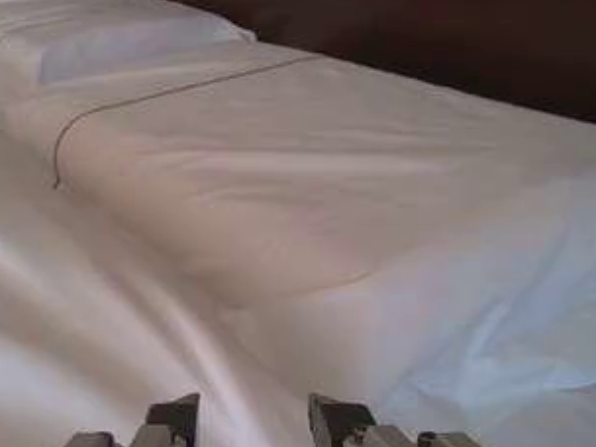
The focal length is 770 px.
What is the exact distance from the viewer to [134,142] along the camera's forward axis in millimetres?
670

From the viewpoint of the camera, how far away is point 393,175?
57.1 centimetres

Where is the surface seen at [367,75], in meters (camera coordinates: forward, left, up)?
(0.847, -0.073, 0.160)

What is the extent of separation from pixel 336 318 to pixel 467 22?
538 millimetres

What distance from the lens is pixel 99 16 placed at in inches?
50.08

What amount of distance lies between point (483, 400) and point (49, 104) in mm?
553

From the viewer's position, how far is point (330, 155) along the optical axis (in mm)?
607

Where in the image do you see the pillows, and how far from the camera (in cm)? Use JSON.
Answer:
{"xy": [73, 32], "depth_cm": 116.4}

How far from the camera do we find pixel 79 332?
0.36m

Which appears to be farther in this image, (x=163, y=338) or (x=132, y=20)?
(x=132, y=20)

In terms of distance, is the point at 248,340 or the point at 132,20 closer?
the point at 248,340

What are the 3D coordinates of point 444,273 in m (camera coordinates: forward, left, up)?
(0.457, -0.084, -0.029)

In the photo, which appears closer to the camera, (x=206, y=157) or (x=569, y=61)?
(x=206, y=157)

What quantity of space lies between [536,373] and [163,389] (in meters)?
0.26

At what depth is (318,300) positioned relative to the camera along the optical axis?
454 mm

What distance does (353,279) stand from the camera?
0.45 metres

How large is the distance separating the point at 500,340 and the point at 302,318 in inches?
4.85

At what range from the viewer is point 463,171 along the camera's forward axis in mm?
568
